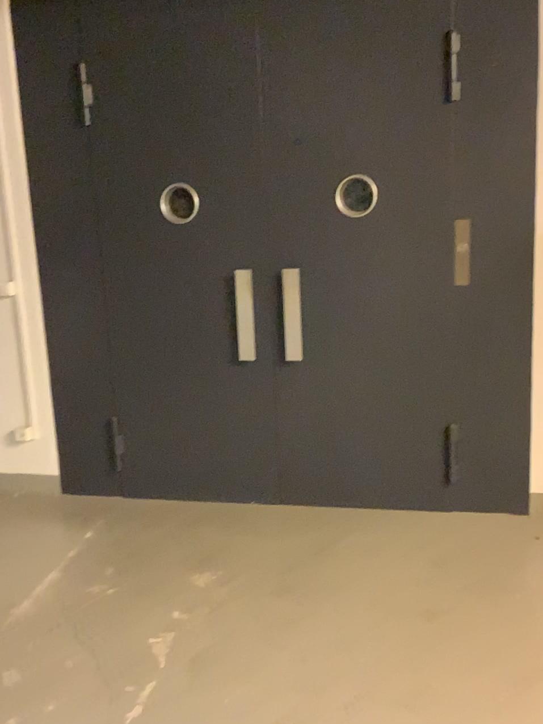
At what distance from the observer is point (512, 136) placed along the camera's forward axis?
13.3 ft

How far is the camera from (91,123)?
4.56 meters

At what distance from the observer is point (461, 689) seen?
9.28 feet

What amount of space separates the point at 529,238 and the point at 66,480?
8.84 ft

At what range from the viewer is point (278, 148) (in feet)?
14.2

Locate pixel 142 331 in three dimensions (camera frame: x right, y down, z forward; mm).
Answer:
(-664, -154, 4693)

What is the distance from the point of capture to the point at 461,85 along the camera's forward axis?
404 cm

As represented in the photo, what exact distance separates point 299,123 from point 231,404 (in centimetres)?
142

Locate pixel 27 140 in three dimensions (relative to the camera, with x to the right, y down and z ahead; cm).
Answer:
(-123, -111, 464)

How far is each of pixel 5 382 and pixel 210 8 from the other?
7.29 feet

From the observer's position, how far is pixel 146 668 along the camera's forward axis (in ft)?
10.0

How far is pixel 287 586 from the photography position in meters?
3.66

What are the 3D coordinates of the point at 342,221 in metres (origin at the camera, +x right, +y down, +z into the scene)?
(0.34, -0.67, 4.31)

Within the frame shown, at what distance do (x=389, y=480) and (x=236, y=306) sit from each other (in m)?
1.16

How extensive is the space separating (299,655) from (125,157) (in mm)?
2623

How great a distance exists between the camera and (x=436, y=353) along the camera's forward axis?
4.31 m

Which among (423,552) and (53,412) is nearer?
(423,552)

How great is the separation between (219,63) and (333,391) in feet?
5.42

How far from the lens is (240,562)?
3959 mm
